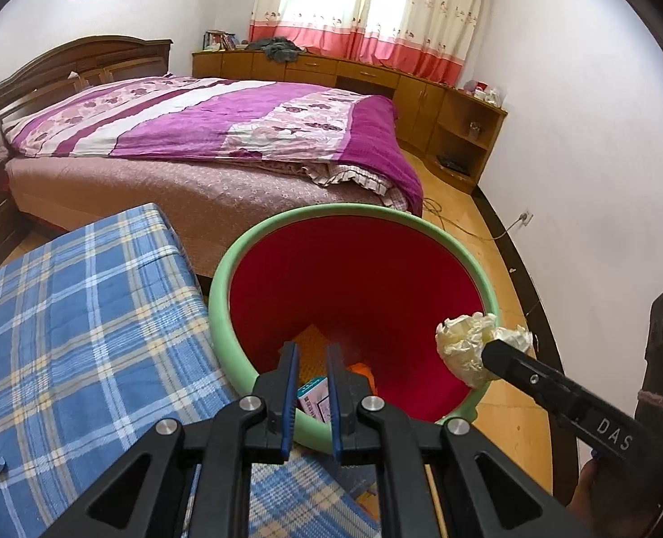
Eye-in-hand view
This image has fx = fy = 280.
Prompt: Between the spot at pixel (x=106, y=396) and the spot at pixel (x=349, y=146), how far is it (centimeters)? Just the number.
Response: 60.7

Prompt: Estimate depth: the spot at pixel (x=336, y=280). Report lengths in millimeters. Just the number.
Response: 355

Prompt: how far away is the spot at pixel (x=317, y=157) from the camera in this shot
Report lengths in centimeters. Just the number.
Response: 56.8

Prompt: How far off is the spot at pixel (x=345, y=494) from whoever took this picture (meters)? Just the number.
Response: 0.126

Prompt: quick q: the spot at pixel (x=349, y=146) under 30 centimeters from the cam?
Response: no

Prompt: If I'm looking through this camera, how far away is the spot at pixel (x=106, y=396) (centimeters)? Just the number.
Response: 12.9

